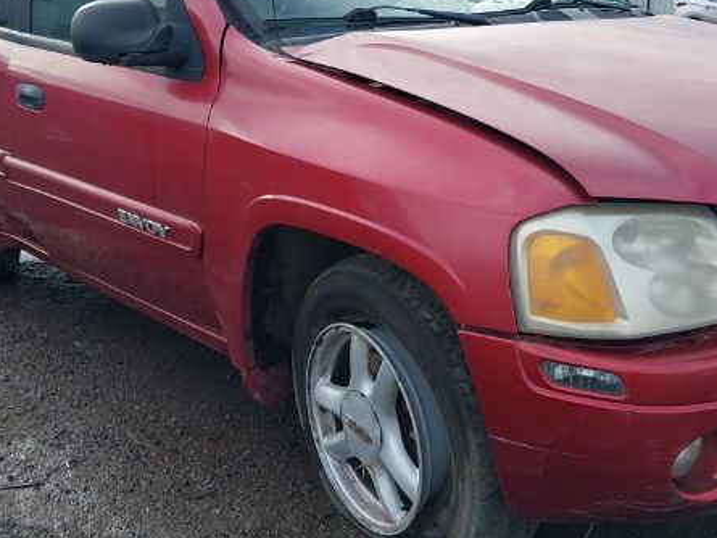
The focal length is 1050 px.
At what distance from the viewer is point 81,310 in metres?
4.66

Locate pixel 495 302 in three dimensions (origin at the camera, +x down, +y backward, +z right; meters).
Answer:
(0.07, -2.12, 0.28)

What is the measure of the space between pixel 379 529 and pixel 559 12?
5.76ft

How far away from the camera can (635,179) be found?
2090mm

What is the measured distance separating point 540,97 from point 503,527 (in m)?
0.97

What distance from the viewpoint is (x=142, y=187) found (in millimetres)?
3146

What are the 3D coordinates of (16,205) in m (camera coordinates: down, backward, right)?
(-0.24, -3.97, -1.25)

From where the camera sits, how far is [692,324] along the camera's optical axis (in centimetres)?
207

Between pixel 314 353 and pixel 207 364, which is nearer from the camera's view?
pixel 314 353

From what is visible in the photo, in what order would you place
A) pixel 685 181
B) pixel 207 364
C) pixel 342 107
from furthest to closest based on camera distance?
pixel 207 364, pixel 342 107, pixel 685 181

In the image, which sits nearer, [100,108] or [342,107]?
[342,107]

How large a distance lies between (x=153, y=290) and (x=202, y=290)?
342 mm

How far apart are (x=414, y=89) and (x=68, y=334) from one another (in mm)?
2451

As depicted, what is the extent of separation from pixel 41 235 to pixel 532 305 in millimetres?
2363

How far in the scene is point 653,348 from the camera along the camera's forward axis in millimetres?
2063

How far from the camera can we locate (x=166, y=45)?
290 cm

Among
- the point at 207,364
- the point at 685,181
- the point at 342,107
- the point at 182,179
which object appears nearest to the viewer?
the point at 685,181

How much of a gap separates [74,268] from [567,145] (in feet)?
7.28

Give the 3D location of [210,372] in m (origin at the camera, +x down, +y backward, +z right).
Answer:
(0.37, -3.91, -0.53)

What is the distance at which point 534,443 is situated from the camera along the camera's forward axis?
2150 millimetres

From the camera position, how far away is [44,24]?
3604 mm

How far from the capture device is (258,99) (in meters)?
2.71

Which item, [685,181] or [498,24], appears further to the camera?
[498,24]
